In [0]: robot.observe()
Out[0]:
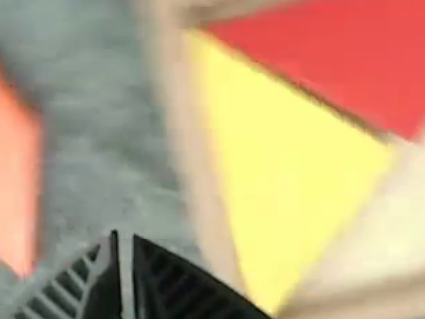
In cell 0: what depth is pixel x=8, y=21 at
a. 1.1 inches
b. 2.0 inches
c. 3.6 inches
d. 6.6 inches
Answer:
d. 6.6 inches
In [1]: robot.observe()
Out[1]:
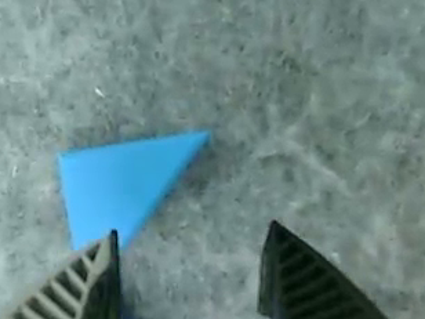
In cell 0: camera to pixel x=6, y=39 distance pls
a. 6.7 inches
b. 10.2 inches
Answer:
a. 6.7 inches
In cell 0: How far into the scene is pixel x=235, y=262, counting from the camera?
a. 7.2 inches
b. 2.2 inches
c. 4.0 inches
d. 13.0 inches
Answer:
a. 7.2 inches
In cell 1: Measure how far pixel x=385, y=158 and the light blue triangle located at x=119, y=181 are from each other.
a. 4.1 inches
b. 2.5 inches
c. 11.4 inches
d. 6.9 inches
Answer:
b. 2.5 inches
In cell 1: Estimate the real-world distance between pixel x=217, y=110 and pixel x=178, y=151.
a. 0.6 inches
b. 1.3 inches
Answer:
a. 0.6 inches
